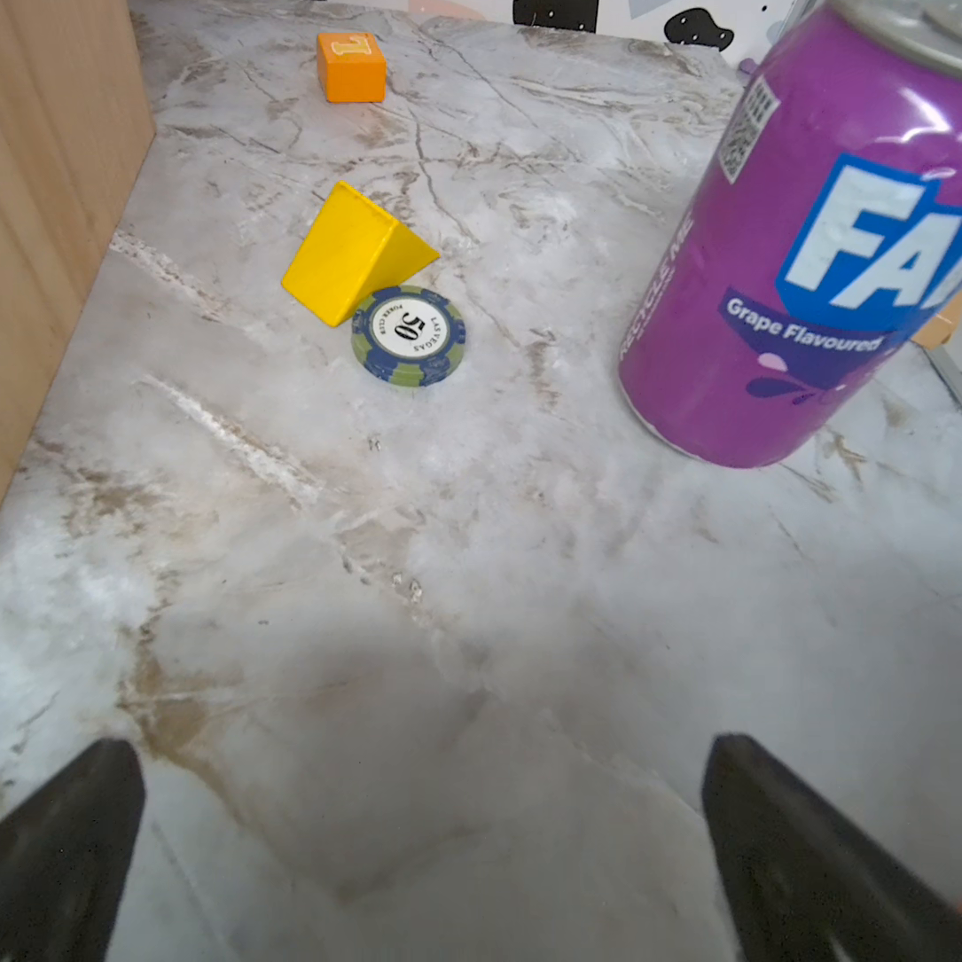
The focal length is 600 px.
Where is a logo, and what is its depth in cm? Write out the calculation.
Position in the image: (885, 254)
Endpoints: (882, 331), (923, 179)
Size in pixels = sqrt((923 - 882)**2 + (331 - 179)**2) = 157 px
Actual size ~ 3.4 cm
Depth = focal length * actual size / size in pixels = 600 * 3.4 / 157 = 13.0 cm
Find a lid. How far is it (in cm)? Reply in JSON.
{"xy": [950, 21], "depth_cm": 11.8}
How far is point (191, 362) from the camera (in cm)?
19.5
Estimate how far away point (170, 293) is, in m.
0.21
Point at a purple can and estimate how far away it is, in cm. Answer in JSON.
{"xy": [896, 147], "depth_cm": 11.5}
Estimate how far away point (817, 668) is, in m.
0.17
